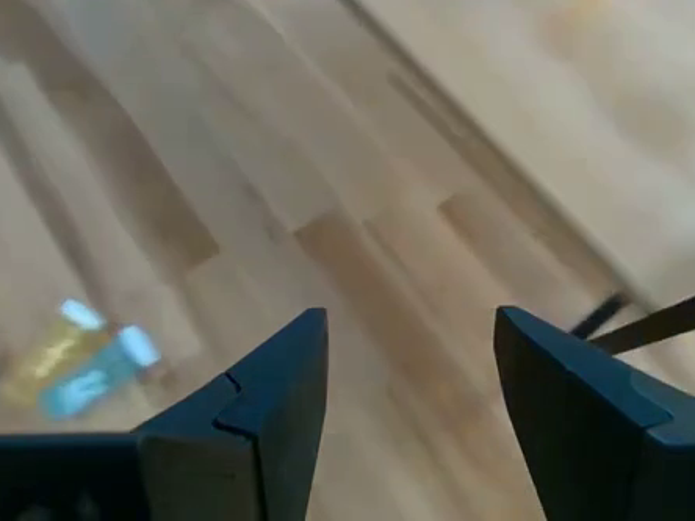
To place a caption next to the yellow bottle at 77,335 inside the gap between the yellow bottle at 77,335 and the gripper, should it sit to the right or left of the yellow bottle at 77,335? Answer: right
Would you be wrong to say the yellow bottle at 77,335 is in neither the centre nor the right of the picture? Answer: no
